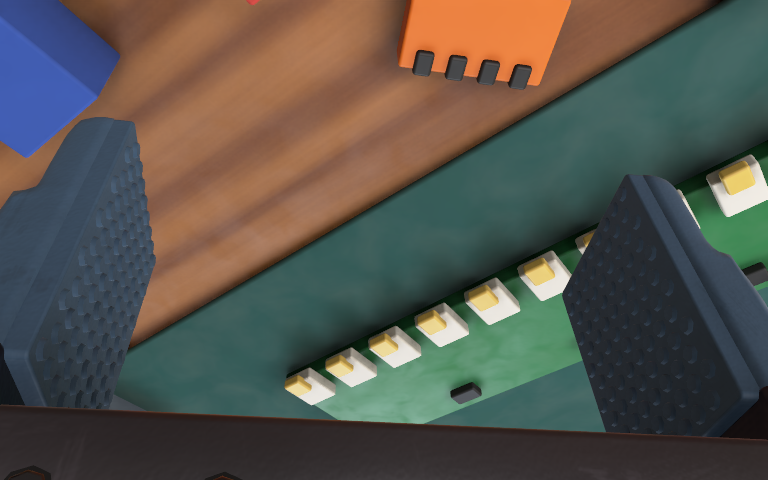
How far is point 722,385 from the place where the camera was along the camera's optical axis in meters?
0.09

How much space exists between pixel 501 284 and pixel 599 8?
0.20m

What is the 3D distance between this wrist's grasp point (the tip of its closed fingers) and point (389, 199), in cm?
27.8

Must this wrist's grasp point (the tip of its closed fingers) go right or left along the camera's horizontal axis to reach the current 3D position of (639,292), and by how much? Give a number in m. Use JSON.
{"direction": "right", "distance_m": 0.049}

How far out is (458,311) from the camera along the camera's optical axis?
1.536 ft

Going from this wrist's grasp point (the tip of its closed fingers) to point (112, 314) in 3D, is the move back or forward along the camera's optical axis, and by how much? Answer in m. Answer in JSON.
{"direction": "back", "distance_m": 0.025}

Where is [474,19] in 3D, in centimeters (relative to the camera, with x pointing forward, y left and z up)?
(31.3, -4.6, 11.2)

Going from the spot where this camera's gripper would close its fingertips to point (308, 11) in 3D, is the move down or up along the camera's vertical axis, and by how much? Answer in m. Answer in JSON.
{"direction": "up", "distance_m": 0.116}

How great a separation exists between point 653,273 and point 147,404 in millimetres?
547

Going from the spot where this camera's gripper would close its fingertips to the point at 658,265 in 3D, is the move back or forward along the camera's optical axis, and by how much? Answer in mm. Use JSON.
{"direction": "back", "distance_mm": 21}

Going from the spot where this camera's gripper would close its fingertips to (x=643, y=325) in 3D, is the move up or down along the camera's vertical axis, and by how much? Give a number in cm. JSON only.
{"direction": "down", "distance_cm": 2.0}

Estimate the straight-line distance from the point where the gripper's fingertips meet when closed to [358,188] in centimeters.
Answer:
28.0

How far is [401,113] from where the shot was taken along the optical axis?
1.216ft

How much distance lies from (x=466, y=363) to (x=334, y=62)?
0.926 ft

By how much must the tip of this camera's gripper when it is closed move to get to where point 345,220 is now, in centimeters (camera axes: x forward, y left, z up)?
(29.8, 2.6, 0.9)

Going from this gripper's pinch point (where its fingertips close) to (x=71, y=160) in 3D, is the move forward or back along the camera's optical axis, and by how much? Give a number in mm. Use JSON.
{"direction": "back", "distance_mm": 31}

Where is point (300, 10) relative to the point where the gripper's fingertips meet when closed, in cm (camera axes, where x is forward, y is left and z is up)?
(19.3, 4.3, 11.7)

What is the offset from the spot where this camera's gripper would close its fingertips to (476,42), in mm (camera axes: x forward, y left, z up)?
(190, -49, 99)

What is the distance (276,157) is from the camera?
39.0cm

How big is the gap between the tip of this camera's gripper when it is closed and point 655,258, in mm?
54
